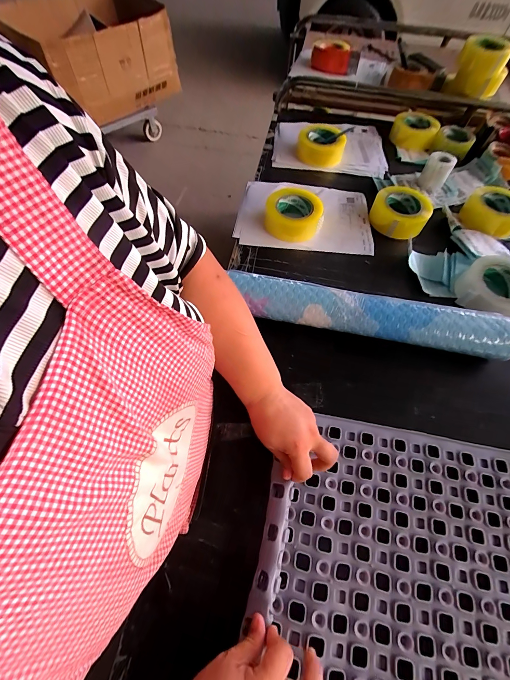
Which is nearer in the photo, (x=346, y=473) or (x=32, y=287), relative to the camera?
(x=32, y=287)

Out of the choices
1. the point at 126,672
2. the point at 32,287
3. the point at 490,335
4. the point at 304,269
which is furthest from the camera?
the point at 304,269

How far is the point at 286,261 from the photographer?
0.624m

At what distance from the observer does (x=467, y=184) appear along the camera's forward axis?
0.792m

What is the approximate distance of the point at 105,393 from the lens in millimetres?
192

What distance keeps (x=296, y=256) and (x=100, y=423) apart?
0.539m

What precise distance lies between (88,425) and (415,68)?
135.8cm

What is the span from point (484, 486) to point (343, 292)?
1.150 ft

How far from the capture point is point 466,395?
1.621 ft

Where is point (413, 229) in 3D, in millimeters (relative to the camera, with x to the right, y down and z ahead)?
(350, -244, 652)

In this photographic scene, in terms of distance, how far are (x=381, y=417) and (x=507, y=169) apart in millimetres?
811

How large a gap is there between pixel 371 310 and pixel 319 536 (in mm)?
337

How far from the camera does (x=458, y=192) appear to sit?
0.747 metres

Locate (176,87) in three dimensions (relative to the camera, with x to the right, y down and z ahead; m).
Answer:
(-0.512, -1.644, 1.917)

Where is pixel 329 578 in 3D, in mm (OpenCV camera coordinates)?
(91, 293, 362)

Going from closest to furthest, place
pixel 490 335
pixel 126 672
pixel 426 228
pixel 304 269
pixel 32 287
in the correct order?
pixel 32 287, pixel 126 672, pixel 490 335, pixel 304 269, pixel 426 228

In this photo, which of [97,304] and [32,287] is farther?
[97,304]

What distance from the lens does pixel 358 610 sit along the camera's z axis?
1.147ft

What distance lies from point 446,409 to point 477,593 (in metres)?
0.234

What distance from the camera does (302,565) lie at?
369 mm

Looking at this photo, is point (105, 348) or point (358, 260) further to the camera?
point (358, 260)

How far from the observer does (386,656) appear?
1.090 feet

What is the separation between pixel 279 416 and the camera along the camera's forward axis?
37.8 centimetres
